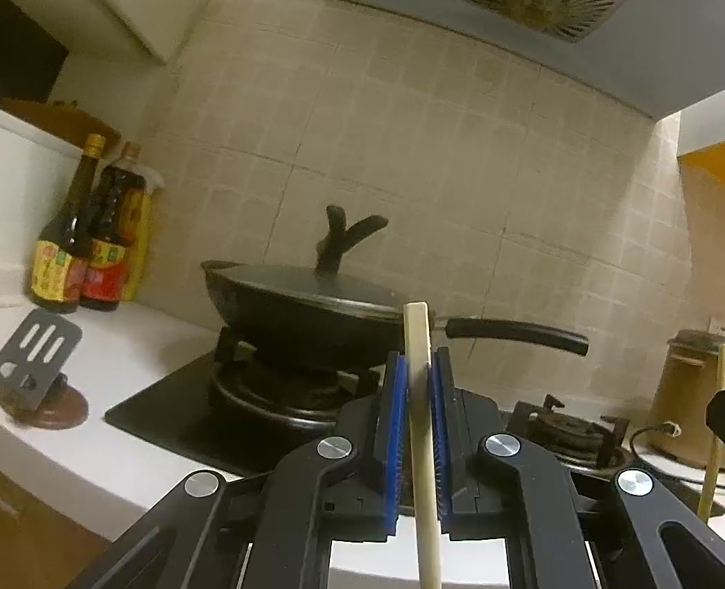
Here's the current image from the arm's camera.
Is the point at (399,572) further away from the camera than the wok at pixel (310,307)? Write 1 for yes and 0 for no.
0
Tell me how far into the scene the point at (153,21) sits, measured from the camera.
646 mm
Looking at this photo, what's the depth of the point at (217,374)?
534 mm
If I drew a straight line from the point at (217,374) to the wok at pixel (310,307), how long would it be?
200 mm
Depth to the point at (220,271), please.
483 mm
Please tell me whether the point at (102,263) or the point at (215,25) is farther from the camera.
The point at (215,25)
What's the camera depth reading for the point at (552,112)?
818 mm
